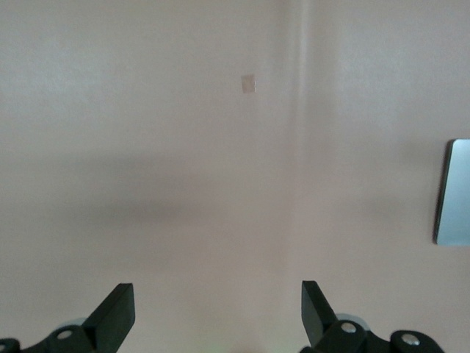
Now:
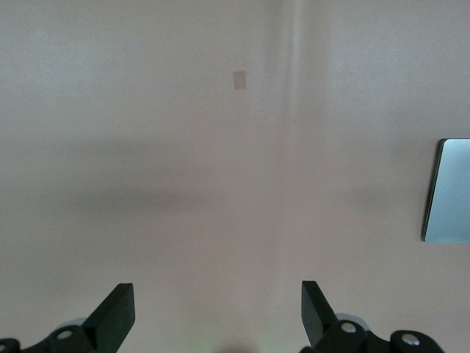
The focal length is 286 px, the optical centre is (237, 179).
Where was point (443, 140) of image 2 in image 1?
[452, 140]
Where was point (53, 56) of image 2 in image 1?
[65, 62]
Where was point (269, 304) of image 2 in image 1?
[278, 310]
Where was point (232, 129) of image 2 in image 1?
[240, 132]
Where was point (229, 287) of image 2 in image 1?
[238, 292]
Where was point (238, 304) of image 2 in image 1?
[247, 310]
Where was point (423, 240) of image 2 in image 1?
[435, 242]
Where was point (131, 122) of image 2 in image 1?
[140, 126]
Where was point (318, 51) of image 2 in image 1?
[325, 54]
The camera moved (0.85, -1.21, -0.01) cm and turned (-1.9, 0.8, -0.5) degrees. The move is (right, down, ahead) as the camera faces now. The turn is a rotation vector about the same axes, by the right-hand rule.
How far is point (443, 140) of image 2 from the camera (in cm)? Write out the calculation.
In image 1: (452, 140)
Lens distortion: small
With the camera's turn undone = (452, 140) rotated by (1.9, -0.8, 0.5) degrees = (447, 133)
Shift in y = 133 − 140 = -7 px, too small to triangulate
Depth ≈ 52.1 cm
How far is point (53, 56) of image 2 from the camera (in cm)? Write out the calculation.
In image 1: (65, 62)
Lens distortion: small
With the camera's turn undone = (65, 62) rotated by (1.9, -0.8, 0.5) degrees = (58, 48)
Shift in y = 48 − 56 = -8 px, too small to triangulate
Depth ≈ 48.0 cm
